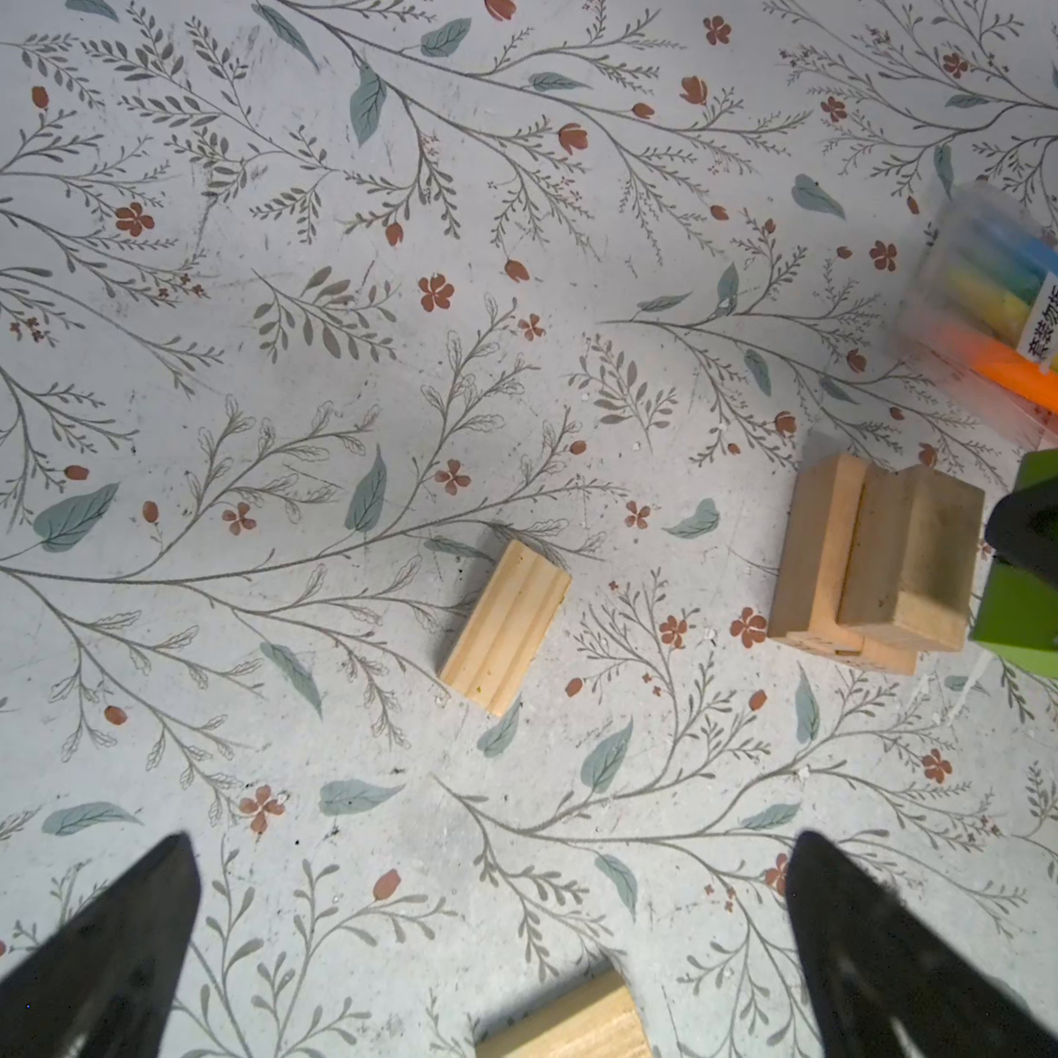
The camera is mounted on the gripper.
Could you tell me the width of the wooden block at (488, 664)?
3cm

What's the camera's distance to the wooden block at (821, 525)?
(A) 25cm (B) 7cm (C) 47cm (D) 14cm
A

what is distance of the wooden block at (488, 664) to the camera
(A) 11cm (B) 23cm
B

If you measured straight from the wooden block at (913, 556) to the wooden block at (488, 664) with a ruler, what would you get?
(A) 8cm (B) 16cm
B

